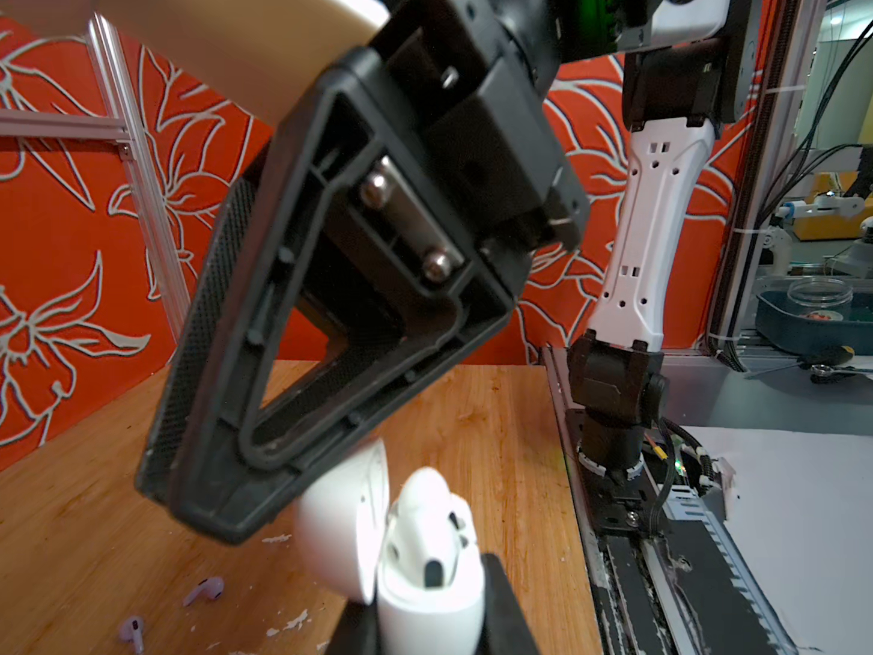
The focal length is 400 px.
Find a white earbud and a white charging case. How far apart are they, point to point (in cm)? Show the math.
White earbud: at (426, 518), depth: about 7.8 cm
White charging case: at (426, 649), depth: about 6.7 cm
Difference in the image plane: about 1.6 cm
Depth difference = 7.8 - 6.7 = 1.1 cm
Distance = sqrt(difference in the image plane^2 + depth difference^2) = sqrt(1.6^2 + 1.1^2) = 1.9 cm
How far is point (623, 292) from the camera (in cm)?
38.4
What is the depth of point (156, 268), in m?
0.79
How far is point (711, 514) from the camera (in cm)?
40.0
